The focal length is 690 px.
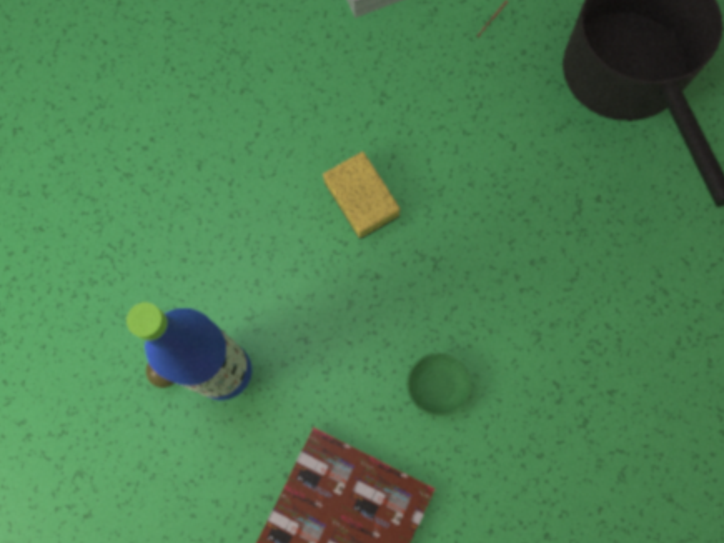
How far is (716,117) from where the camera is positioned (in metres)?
0.945

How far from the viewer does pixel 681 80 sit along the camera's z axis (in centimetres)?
86.1

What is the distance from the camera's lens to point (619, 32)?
98.1cm

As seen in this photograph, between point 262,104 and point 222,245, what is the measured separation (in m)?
0.211

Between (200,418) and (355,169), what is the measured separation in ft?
1.237

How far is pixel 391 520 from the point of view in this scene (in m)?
0.795

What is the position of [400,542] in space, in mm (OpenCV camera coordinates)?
(45, 318, 788)

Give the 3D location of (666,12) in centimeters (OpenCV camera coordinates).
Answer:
(40.6, -34.4, 96.2)

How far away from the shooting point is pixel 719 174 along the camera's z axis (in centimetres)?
79.4

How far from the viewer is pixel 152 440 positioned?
841 mm

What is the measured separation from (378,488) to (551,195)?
1.442ft

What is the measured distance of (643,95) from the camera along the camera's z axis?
0.883 m

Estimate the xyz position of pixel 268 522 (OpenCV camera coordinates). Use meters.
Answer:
(-0.111, 0.299, 0.798)

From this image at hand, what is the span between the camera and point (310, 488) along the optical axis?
808 millimetres

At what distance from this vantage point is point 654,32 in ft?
3.213

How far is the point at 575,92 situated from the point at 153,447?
0.722 metres
